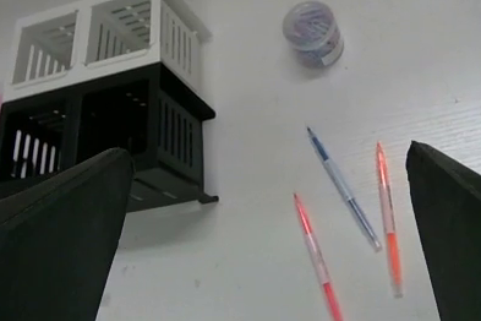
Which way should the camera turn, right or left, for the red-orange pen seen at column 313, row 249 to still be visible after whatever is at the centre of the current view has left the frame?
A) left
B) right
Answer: B
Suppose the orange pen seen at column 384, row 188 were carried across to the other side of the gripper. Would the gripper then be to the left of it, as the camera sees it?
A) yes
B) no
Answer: B
